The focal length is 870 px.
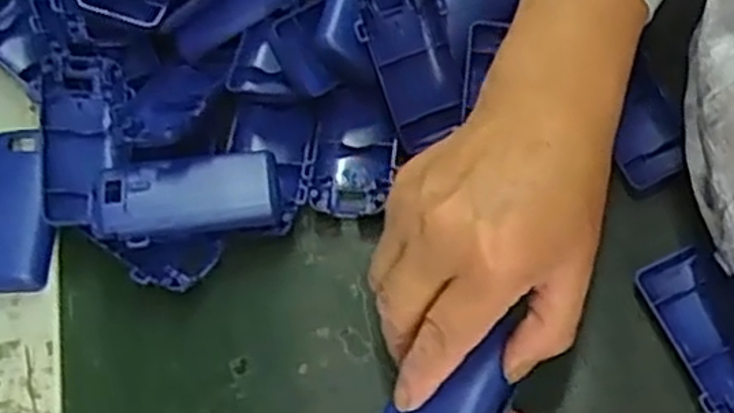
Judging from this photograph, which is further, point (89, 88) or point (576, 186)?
point (89, 88)

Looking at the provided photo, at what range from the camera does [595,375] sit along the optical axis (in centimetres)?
43.1

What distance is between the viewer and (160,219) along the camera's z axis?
1.462ft

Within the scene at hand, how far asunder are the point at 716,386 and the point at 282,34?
0.908 ft

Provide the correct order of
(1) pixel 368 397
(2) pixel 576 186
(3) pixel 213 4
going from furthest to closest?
(3) pixel 213 4, (1) pixel 368 397, (2) pixel 576 186

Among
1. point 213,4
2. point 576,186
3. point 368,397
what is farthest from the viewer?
point 213,4

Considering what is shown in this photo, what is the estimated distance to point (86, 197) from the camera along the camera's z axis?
470 millimetres

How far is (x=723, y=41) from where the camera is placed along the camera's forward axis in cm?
34.4

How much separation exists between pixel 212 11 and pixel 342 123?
95 mm

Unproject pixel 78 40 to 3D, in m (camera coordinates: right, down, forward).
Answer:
(-0.153, -0.089, 0.478)

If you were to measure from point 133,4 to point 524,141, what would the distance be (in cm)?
24.5

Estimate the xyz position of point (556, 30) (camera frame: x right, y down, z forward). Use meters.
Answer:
(0.081, -0.075, 0.359)

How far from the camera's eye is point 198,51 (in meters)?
0.50

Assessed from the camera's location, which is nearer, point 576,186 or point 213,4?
point 576,186

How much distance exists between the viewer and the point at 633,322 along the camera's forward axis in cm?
43.8

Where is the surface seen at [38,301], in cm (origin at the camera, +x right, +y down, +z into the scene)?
(-16.7, 4.8, 46.9)

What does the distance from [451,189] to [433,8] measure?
16.2 cm

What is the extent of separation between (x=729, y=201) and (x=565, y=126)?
0.08 meters

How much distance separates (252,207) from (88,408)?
12.5 centimetres

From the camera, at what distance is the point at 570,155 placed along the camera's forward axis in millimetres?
342

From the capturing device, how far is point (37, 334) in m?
0.46

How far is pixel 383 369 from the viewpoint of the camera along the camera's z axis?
0.45m

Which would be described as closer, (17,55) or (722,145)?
(722,145)
